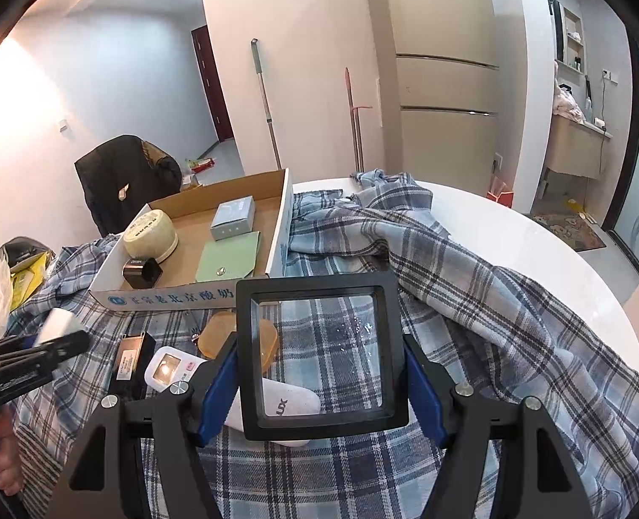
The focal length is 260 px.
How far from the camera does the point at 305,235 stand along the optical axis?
0.277 meters

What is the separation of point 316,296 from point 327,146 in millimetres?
1604

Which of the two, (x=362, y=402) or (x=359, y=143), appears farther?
(x=359, y=143)

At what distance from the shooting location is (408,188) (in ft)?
0.883

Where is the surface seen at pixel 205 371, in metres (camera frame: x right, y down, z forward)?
(-0.041, 0.040, 0.080)

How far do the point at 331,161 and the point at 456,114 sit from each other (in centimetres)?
86.6

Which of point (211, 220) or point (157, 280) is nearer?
point (157, 280)

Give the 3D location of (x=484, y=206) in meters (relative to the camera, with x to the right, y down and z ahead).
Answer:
(0.227, -0.075, 0.301)

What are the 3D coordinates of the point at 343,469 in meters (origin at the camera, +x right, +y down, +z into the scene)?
(0.014, 0.125, 0.117)

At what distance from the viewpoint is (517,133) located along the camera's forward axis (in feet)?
3.387

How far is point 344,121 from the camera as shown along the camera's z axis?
143.0 centimetres

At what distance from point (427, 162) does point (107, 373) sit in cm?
134.5

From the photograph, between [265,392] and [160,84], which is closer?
[265,392]

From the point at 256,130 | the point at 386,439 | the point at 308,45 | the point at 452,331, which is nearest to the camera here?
the point at 386,439

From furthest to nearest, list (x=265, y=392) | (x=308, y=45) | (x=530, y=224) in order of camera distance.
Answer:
(x=308, y=45) → (x=530, y=224) → (x=265, y=392)

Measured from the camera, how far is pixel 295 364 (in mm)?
177

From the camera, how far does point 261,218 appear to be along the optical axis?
31.5cm

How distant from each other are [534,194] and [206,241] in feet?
6.100

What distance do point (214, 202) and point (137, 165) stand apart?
123.7 centimetres

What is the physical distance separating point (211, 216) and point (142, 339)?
0.204 meters

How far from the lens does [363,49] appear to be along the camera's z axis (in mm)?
1119

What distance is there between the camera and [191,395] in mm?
68

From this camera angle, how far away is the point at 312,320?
0.674ft
